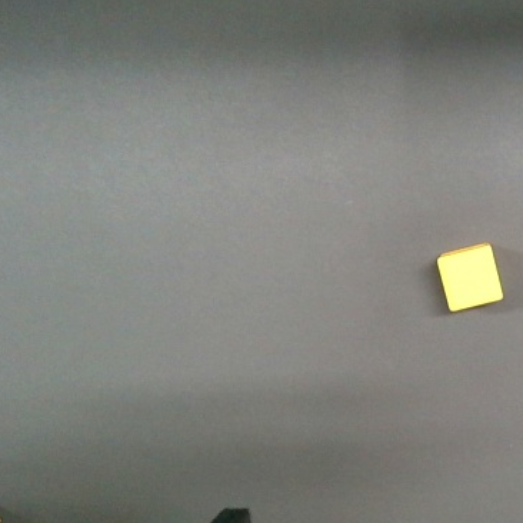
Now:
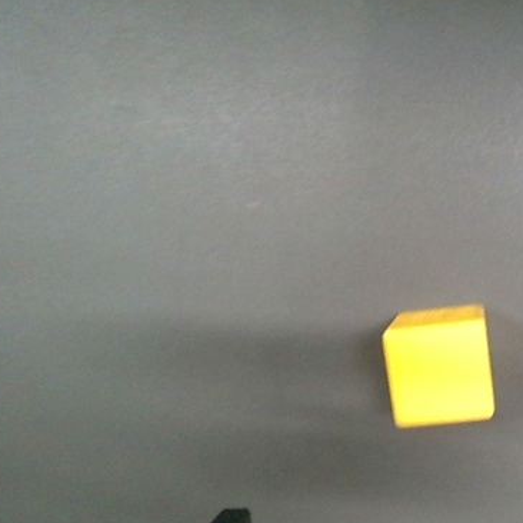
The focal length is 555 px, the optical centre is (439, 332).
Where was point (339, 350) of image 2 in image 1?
[408, 280]
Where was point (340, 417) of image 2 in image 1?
[413, 320]
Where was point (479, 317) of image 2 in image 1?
[487, 246]
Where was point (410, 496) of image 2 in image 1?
[459, 363]
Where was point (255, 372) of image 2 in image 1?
[360, 299]
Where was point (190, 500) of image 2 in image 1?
[327, 384]
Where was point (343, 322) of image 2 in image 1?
[409, 262]
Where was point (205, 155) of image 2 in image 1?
[320, 175]
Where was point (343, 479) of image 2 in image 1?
[418, 358]
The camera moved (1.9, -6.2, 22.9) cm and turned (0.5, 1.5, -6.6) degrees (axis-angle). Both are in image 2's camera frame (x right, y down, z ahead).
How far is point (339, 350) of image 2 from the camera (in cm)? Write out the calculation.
In image 1: (408, 280)
Lens distortion: small
With the camera's turn undone = (408, 280) rotated by (-0.5, -1.5, 6.6) degrees = (399, 281)
Shift in y = 281 − 350 = -69 px
Pixels from centre = 281 − 332 = -51 px
Depth = (focal length × move down − pixels from centre × move ahead) / shift = (555 × (-6.2) − (-51) × 22.9) / (-69) = (-3441 − (-1167.9)) / (-69) = -2273.1 / (-69) = 32.9 cm
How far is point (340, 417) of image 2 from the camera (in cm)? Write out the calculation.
In image 1: (413, 320)
Lens distortion: small
With the camera's turn undone = (413, 320) rotated by (-0.5, -1.5, 6.6) degrees = (400, 321)
Shift in y = 321 − 417 = -96 px
Pixels from centre = 321 − 332 = -11 px
Depth = (focal length × move down − pixels from centre × move ahead) / shift = (555 × (-6.2) − (-11) × 22.9) / (-96) = (-3441 − (-251.9)) / (-96) = -3189.1 / (-96) = 33.2 cm
